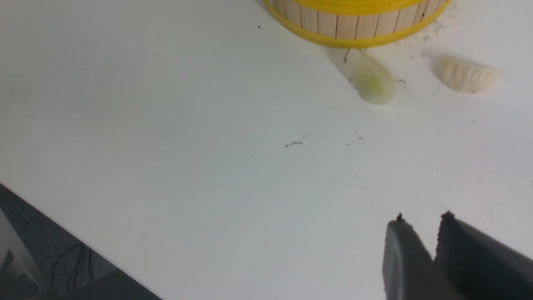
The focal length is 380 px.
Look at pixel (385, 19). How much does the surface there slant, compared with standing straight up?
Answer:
About 5 degrees
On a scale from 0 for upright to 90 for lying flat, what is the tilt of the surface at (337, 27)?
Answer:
About 2 degrees
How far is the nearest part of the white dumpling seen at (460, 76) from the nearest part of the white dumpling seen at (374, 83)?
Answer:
About 4.4 centimetres
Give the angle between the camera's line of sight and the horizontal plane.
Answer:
About 70 degrees
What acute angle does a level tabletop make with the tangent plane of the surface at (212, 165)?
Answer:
About 0 degrees
